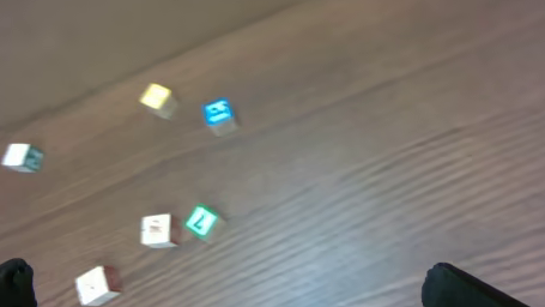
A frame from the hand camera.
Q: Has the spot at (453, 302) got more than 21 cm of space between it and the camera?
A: No
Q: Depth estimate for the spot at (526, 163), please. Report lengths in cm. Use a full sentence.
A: Looking through the camera, the spot at (526, 163) is about 40.2 cm away.
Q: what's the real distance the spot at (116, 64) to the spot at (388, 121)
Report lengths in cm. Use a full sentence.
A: The actual distance between the spot at (116, 64) and the spot at (388, 121) is close to 36.7 cm.
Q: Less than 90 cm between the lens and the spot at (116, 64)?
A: Yes
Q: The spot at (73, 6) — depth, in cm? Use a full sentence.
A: The camera sees the spot at (73, 6) at a depth of 42.6 cm.
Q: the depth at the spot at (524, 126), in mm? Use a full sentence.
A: The spot at (524, 126) has a depth from the camera of 416 mm.
